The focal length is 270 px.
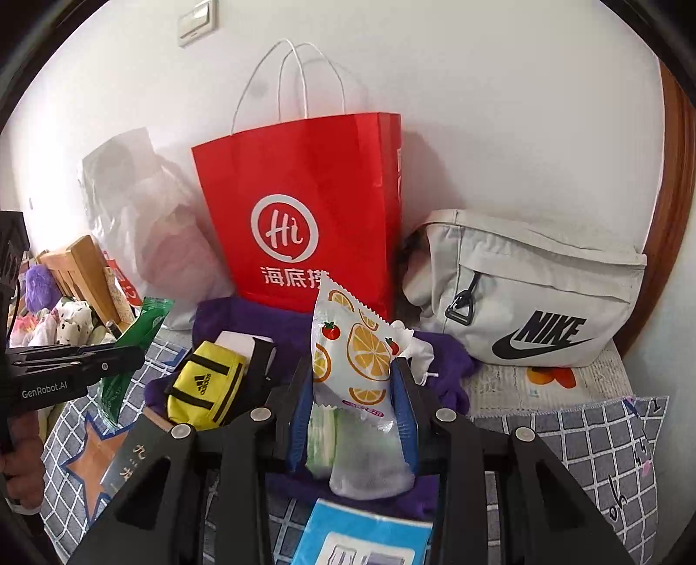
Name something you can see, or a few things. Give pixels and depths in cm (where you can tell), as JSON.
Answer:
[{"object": "dark box", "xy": [130, 456]}, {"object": "purple cloth", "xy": [448, 369], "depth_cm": 26.7}, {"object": "blue box", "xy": [366, 539]}, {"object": "grey Nike bag", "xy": [535, 295], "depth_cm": 24.2}]

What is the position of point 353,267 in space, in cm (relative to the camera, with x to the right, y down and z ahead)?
(0.0, -3.1, 29.7)

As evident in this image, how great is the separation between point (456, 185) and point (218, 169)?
30.5cm

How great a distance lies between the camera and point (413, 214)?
0.361 metres

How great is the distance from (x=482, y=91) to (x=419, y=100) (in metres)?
0.085

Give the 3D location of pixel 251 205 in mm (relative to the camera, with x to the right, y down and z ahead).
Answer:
(-115, -102, 276)

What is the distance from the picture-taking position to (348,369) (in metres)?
0.116

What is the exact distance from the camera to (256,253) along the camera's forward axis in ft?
1.046

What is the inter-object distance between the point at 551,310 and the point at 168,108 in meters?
0.665

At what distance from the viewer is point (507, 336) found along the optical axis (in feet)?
0.877

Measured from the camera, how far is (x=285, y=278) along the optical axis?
332 millimetres

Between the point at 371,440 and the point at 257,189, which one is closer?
the point at 371,440

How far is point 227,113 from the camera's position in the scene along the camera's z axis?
0.313 meters

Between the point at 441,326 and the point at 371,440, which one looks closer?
the point at 371,440

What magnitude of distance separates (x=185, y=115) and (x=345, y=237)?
15.10 inches

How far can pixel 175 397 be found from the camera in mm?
229

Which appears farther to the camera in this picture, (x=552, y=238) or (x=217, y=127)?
(x=217, y=127)

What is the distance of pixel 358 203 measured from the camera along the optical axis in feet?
0.820
